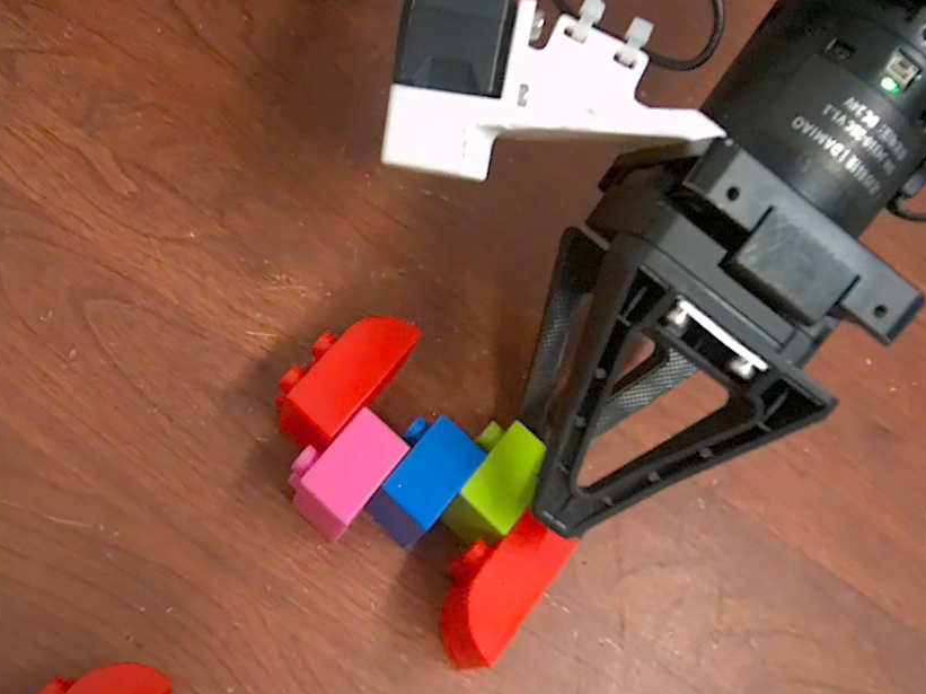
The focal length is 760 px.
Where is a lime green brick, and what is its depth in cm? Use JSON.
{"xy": [491, 503], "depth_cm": 23.7}
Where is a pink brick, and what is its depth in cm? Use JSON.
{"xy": [340, 475], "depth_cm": 23.6}
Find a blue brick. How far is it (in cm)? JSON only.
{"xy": [444, 457], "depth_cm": 24.0}
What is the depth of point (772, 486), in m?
0.29
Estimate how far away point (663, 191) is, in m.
0.21
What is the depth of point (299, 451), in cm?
26.3
